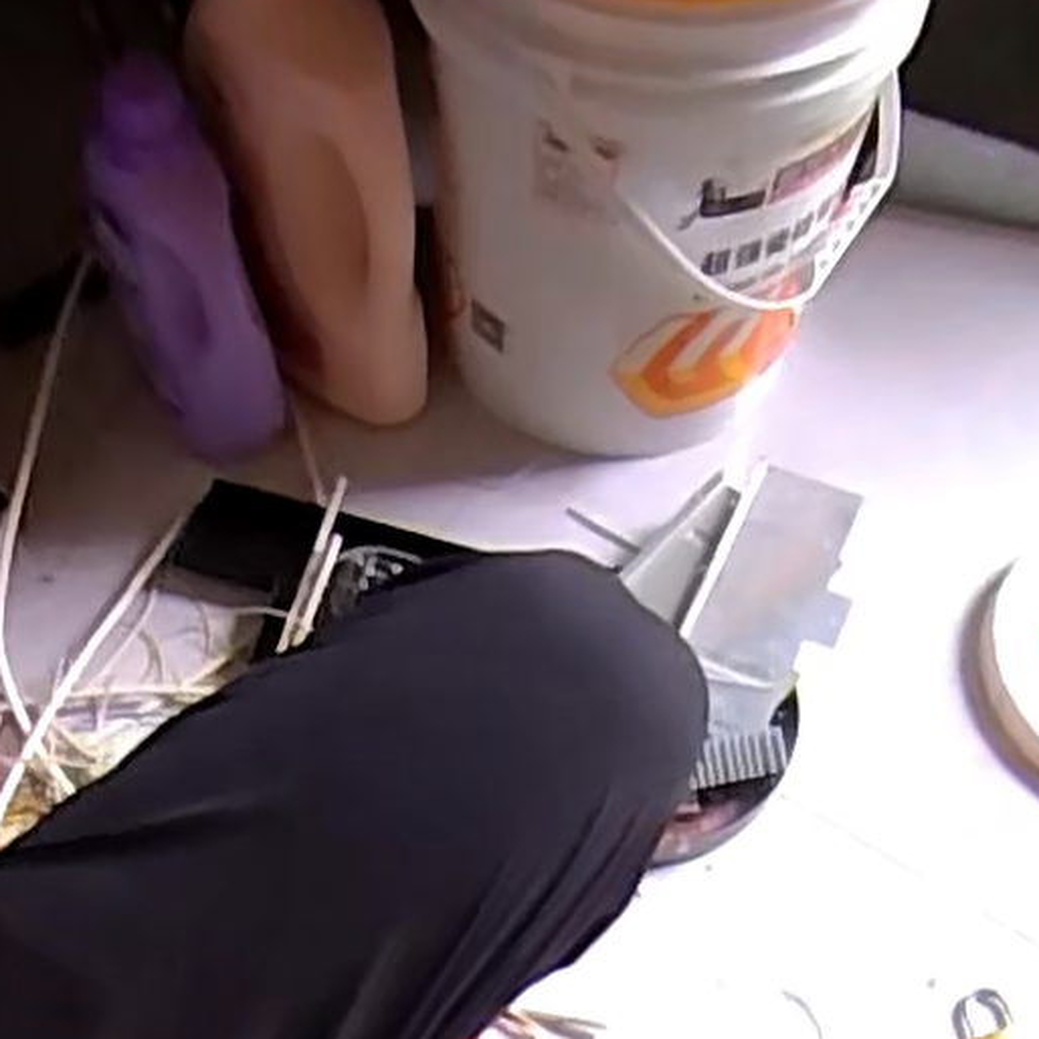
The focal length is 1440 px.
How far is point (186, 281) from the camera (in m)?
0.907
